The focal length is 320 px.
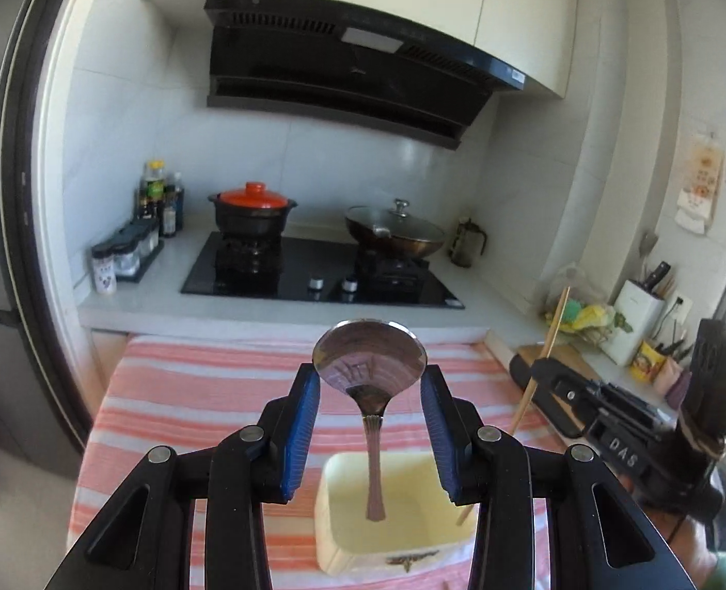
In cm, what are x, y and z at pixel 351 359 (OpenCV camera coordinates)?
(-0.5, 2.6, 12.8)

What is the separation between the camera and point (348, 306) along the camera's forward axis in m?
0.763

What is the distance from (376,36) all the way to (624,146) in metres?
0.846

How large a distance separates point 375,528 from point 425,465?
10.2 cm

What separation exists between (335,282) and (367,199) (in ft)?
1.479

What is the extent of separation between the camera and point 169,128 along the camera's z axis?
82.9 cm

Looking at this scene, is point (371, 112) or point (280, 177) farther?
point (280, 177)

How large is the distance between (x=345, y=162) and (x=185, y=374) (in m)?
0.873

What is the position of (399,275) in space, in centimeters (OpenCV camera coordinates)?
(10.6, -5.6, 92.8)

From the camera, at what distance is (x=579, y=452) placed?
6.2 cm

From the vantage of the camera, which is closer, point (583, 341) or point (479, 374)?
point (479, 374)

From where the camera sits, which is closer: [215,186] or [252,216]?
[252,216]

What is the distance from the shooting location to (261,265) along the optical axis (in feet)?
2.681

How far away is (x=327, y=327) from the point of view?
0.671m

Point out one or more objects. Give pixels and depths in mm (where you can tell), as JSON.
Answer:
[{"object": "lidded wok", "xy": [397, 232], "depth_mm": 831}, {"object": "orange lid", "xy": [254, 197], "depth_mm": 765}, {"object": "cream utensil holder", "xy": [334, 543], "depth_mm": 230}, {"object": "spoon", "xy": [371, 363]}, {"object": "black hob", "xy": [318, 275]}]

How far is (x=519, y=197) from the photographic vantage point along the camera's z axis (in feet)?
3.260

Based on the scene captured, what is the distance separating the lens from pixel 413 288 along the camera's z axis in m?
0.922

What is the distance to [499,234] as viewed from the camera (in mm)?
1095
